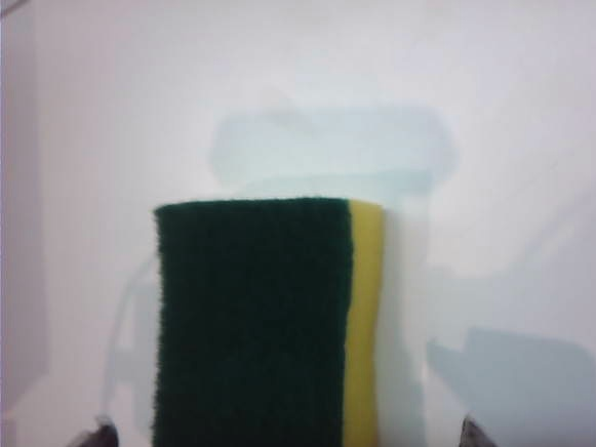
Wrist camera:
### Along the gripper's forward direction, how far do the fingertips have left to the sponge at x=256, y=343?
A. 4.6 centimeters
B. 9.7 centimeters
A.

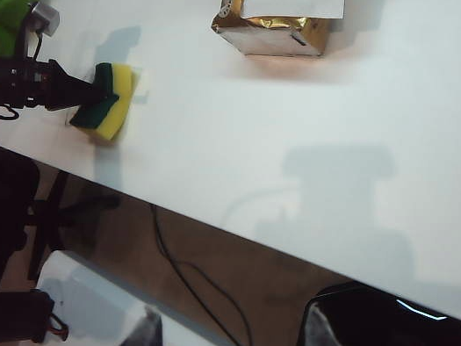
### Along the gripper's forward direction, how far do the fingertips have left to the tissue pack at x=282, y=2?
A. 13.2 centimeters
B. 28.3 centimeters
B.

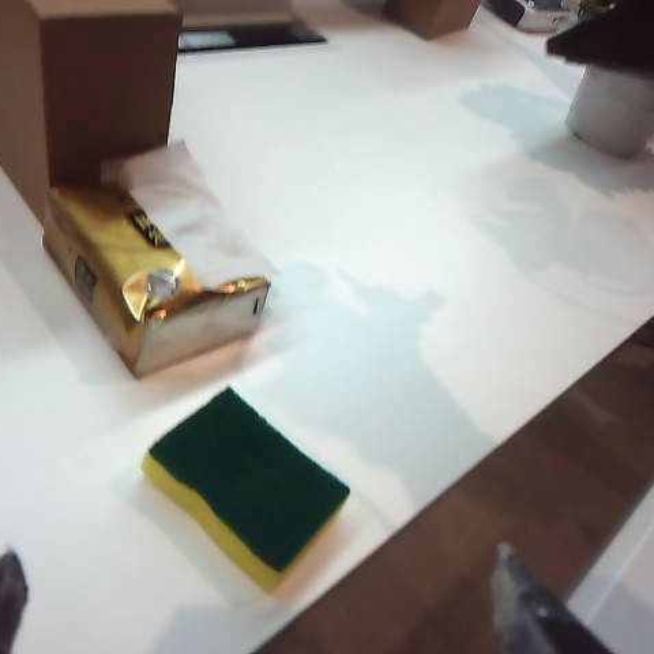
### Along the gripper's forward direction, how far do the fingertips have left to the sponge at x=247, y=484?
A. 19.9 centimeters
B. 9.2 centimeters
A.

